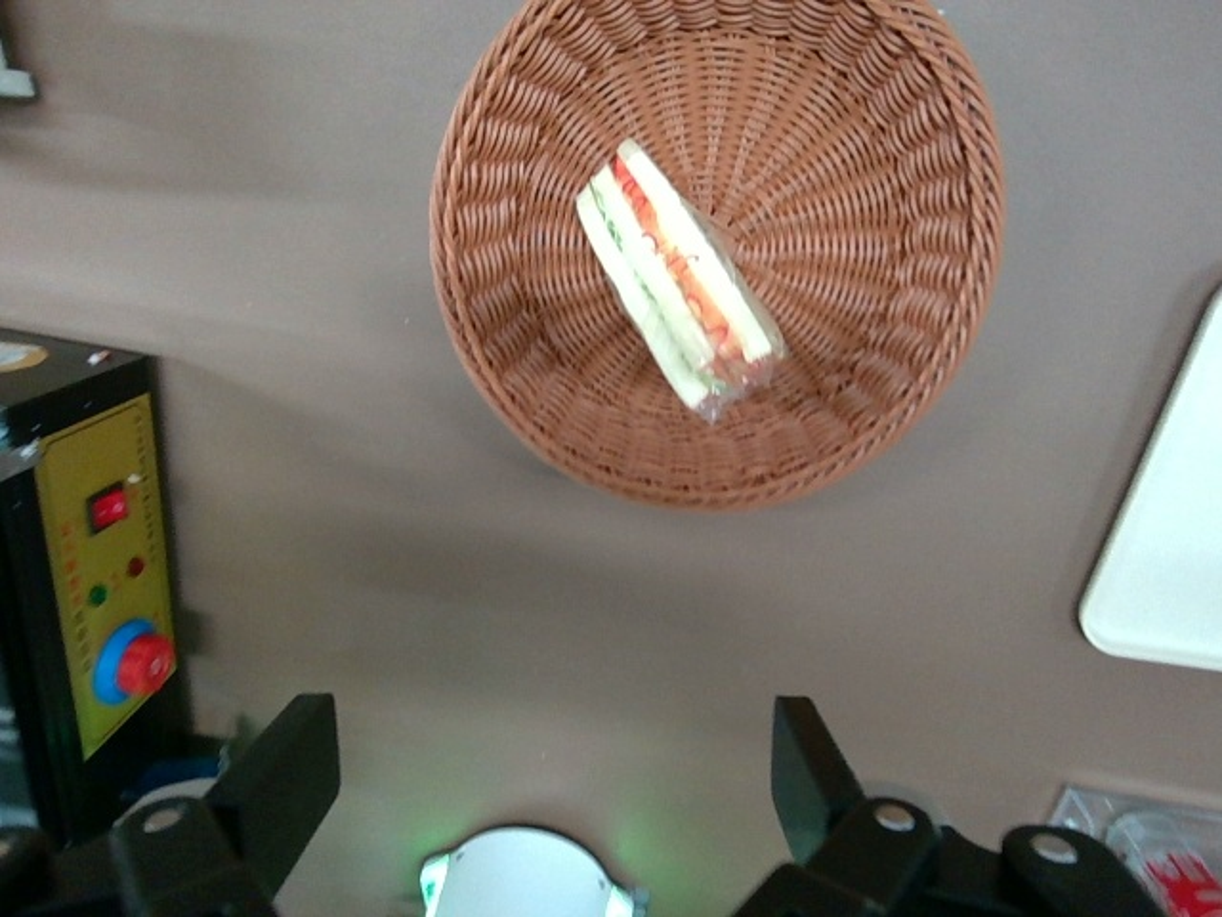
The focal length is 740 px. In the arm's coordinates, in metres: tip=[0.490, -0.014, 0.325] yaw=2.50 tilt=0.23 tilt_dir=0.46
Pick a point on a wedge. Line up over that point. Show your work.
Wedge: at (678, 277)
Spot straight below the gripper: (645, 372)
Gap right in the picture ≈ 0.020 m
Gap up in the picture ≈ 0.066 m
Picture right, in the arm's axes = (cos(yaw), sin(yaw)) = (cos(2.50), sin(2.50)) = (-0.801, 0.598)
Picture up, in the arm's axes = (-sin(yaw), cos(yaw)) = (-0.598, -0.801)
Move = gap right · picture right + gap up · picture up = 0.020 · (-0.801, 0.598) + 0.066 · (-0.598, -0.801) = (-0.055, -0.041) m
Goal = tip + move = (0.490, -0.014) + (-0.055, -0.041) = (0.435, -0.055) m
Length of the move = √((-0.055)² + (-0.041)²) = 0.069 m
Lined up to begin with (within 0.02 m)? 0.069 ≥ 0.02, so no
